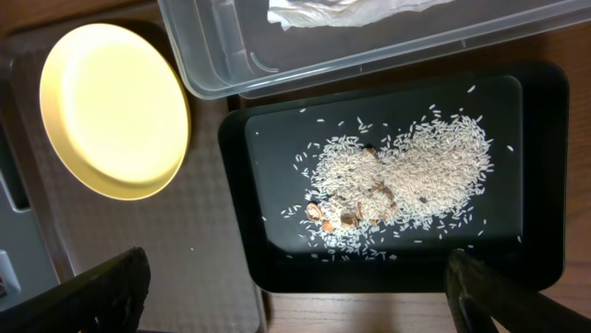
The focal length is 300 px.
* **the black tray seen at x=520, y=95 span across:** 19.4 cm.
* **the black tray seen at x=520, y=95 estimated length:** 28.1 cm.
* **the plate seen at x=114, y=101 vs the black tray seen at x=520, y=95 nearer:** The black tray.
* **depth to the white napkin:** 24.6 cm.
